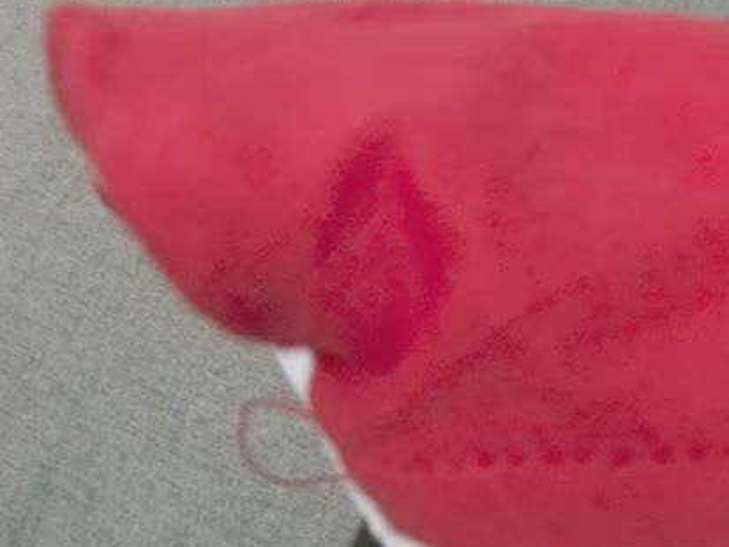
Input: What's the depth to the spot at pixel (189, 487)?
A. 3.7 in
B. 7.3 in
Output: B
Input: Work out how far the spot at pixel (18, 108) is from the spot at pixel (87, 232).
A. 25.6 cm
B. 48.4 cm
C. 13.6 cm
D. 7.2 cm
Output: D
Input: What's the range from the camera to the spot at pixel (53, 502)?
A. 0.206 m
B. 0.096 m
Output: A
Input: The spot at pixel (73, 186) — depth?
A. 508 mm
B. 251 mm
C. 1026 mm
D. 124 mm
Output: B
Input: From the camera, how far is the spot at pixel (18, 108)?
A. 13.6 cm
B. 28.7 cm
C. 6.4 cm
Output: B
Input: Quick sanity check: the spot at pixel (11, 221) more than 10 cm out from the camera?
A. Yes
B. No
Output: A
